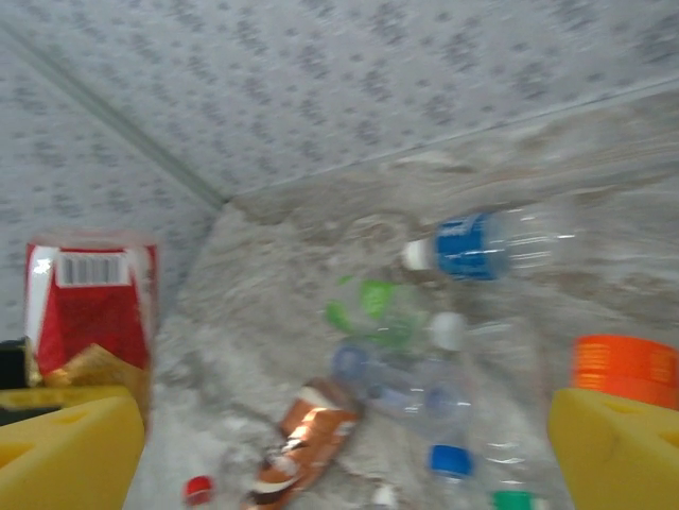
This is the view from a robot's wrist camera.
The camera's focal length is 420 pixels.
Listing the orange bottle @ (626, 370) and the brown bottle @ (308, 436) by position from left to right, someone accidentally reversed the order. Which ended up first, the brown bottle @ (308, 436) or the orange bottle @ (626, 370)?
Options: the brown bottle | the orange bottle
the orange bottle

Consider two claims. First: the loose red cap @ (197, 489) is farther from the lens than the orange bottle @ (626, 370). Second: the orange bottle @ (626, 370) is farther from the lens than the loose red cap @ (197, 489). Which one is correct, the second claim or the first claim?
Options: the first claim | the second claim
the first claim

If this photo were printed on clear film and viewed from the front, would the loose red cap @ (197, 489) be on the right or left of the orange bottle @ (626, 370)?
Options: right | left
left

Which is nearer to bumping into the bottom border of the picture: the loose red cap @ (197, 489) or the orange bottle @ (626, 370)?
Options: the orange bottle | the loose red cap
the loose red cap

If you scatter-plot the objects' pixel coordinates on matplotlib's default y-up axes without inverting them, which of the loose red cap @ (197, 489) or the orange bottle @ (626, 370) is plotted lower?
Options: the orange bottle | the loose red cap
the orange bottle

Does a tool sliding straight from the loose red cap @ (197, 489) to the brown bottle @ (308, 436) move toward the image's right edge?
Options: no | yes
yes

